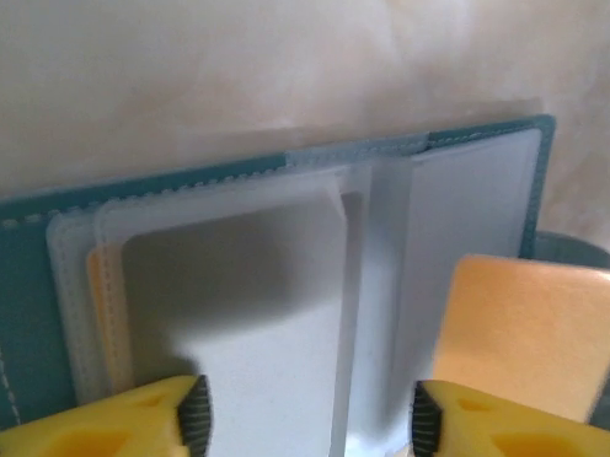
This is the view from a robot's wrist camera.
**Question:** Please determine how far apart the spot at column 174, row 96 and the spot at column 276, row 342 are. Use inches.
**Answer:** Approximately 2.2 inches.

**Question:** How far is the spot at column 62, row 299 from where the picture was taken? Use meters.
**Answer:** Depth: 0.077 meters.

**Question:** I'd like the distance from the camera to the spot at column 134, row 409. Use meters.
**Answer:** Roughly 0.076 meters from the viewpoint.

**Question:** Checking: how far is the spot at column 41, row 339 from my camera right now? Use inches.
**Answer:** Approximately 3.0 inches.

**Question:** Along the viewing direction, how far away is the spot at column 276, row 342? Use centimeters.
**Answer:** 10.6 centimeters, roughly.

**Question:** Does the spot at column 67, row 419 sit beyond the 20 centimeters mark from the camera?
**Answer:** no

